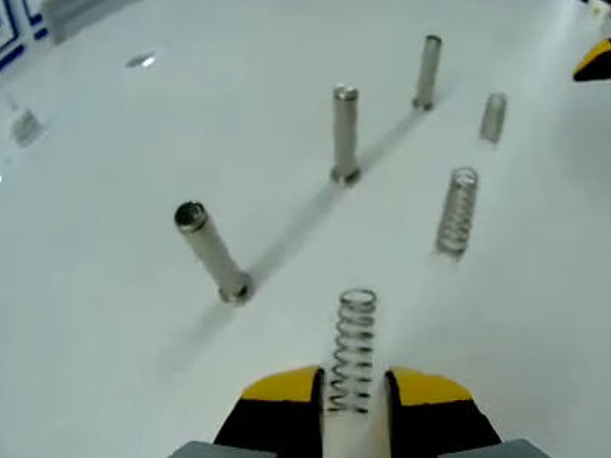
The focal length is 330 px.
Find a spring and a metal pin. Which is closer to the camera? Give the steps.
Spring: pixel (349, 387), depth ≈ 11.9 cm
Metal pin: pixel (345, 173), depth ≈ 17.9 cm
Comparison: 11.9 < 17.9
Closer to the camera: spring
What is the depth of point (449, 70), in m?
0.280
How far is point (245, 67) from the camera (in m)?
0.277
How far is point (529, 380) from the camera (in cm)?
11.7
